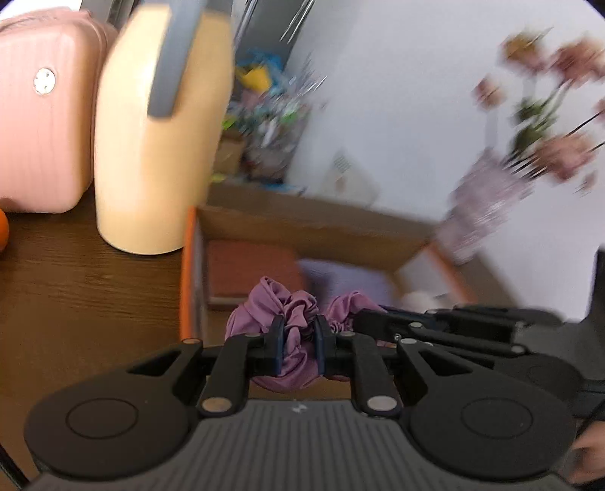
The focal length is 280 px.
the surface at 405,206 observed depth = 1.011 m.
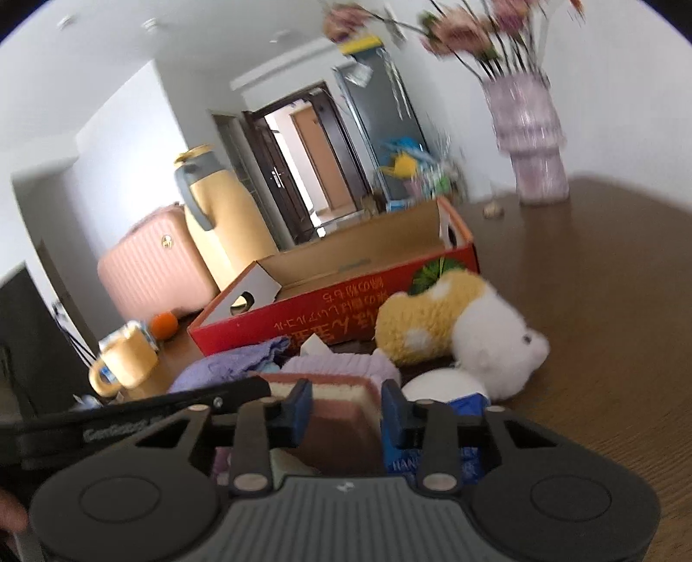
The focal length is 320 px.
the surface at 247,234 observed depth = 0.549 m.
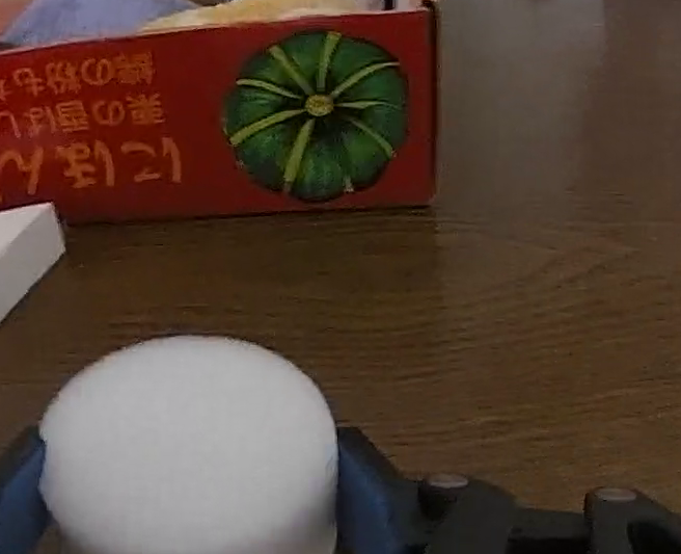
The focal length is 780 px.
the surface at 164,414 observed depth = 0.132 m.
